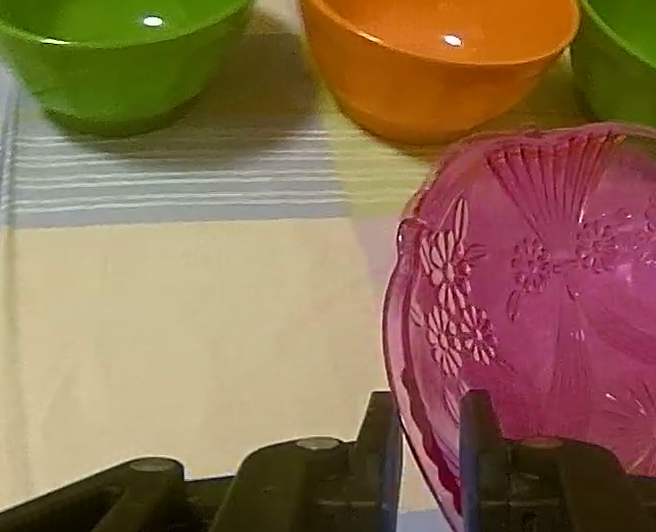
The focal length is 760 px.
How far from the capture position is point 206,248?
0.345 metres

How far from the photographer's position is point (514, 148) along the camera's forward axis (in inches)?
8.70

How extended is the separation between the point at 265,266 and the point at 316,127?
0.099 meters

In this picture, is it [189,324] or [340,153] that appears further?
[340,153]

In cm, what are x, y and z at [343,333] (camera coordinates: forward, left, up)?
(32.6, -0.6, -2.9)

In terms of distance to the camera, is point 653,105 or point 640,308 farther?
point 653,105

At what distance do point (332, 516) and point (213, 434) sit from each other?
198 mm

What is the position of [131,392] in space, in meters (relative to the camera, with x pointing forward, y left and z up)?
(0.295, 0.079, -0.050)

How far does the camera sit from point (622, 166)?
230 millimetres

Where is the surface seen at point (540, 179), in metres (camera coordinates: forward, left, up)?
(0.224, -0.064, 0.026)

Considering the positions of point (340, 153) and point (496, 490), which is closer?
point (496, 490)

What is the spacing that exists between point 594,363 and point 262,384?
5.37 inches

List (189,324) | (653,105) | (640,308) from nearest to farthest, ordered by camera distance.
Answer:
(640,308) < (189,324) < (653,105)

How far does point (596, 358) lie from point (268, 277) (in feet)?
0.523

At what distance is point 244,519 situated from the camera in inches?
3.31

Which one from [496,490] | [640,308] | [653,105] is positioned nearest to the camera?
[496,490]

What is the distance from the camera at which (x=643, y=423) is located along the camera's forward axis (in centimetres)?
21.9

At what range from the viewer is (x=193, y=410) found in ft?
0.964

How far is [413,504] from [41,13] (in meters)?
0.317

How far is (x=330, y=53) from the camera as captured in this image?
35.8 cm

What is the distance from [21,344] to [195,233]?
96 millimetres

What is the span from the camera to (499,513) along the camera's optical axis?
96 millimetres

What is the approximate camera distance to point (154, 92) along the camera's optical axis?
0.345 metres
